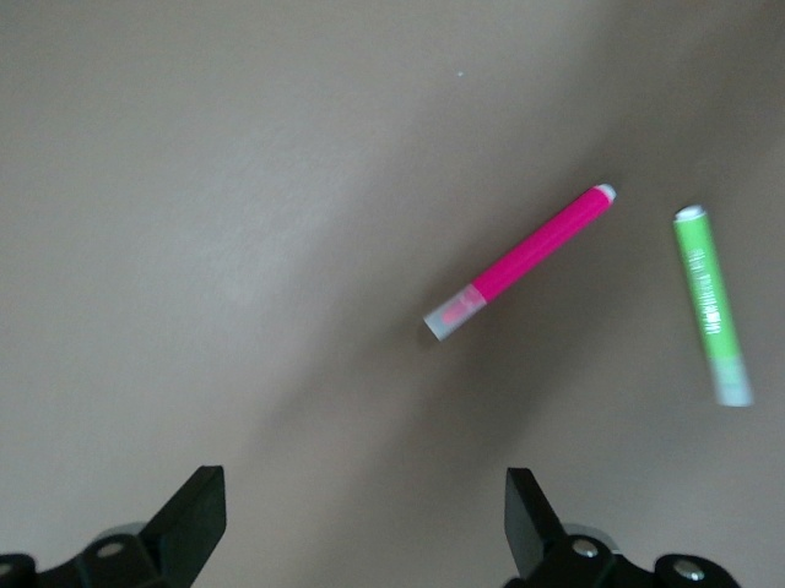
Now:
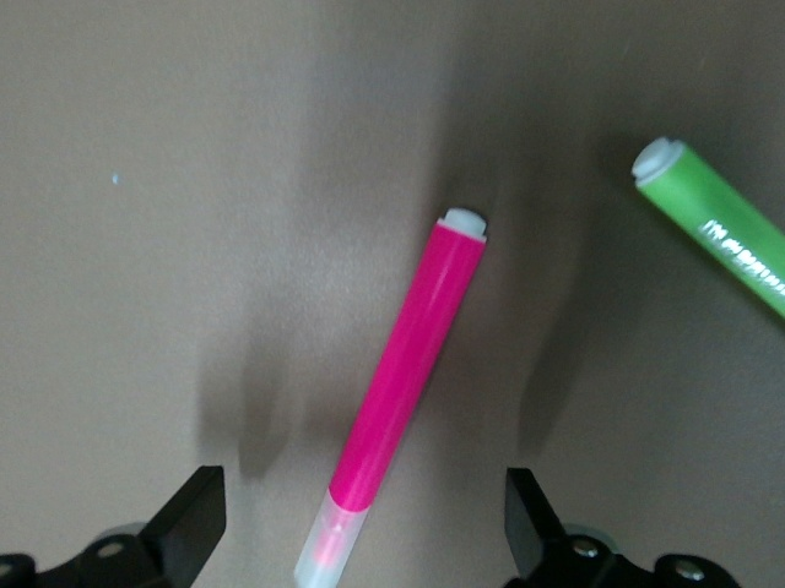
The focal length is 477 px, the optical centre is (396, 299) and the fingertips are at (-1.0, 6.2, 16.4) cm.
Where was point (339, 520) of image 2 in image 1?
[472, 299]
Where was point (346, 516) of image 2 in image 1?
[477, 298]
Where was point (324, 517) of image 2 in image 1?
[462, 296]
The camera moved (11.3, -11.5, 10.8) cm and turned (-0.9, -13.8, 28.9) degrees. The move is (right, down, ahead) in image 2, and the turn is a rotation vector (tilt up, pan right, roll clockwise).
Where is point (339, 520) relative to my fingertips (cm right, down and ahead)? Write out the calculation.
Same point in image 1: (472, 299)
Lens distortion: small
Without the rotation = (472, 299) rotated by (0.9, 13.8, -28.9) degrees = (580, 222)
Disparity in y = 222 - 520 = -298 px
Pixels from centre = 222 - 299 = -77 px
Depth = (focal length × move down - pixels from centre × move ahead) / disparity = (477 × (-11.5) - (-77) × 10.8) / (-298) = (-5485.5 - (-831.6)) / (-298) = -4653.9 / (-298) = 15.6 cm
Right of the camera = (x - centre x) × depth / focal length = (339 - 396) × 15.6 / 477 = -1.9 cm
Down from the camera = (y - centre y) × depth / focal length = (520 - 299) × 15.6 / 477 = 7.2 cm
Offset = (right, down, depth) - fingertips = (-1.9, 7.2, 15.6) - (-1.0, 6.2, 16.4) = (-0.9, 1.0, -0.8) cm
Between the fingers? yes
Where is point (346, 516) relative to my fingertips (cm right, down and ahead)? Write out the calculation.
Same point in image 1: (477, 298)
Lens distortion: small
Without the rotation = (477, 298) rotated by (0.9, 13.8, -28.9) degrees = (584, 219)
Disparity in y = 219 - 516 = -297 px
Pixels from centre = 219 - 299 = -80 px
Depth = (focal length × move down - pixels from centre × move ahead) / disparity = (477 × (-11.5) - (-80) × 10.8) / (-297) = (-5485.5 - (-864)) / (-297) = -4621.5 / (-297) = 15.6 cm
Right of the camera = (x - centre x) × depth / focal length = (346 - 396) × 15.6 / 477 = -1.6 cm
Down from the camera = (y - centre y) × depth / focal length = (516 - 299) × 15.6 / 477 = 7.1 cm
Offset = (right, down, depth) - fingertips = (-1.6, 7.1, 15.6) - (-1.0, 6.2, 16.4) = (-0.6, 0.9, -0.8) cm
Between the fingers? yes
